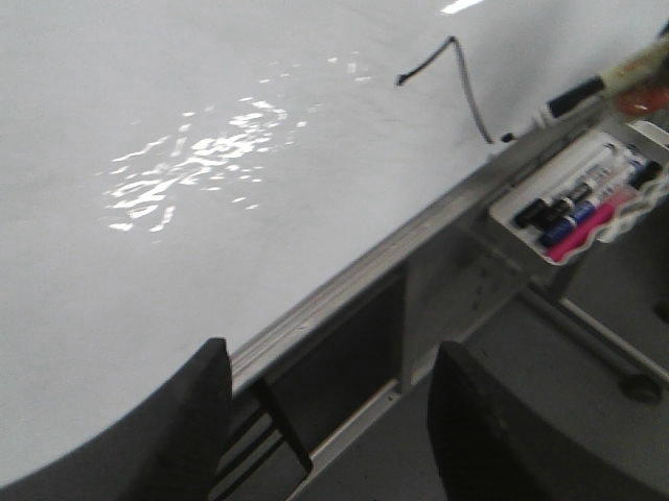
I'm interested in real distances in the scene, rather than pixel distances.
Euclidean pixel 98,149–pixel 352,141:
13.3 cm
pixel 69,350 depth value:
23.8 cm
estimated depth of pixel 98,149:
23.7 cm
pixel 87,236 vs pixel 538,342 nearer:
pixel 87,236
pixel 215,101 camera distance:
26.0 cm
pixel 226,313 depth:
27.2 cm
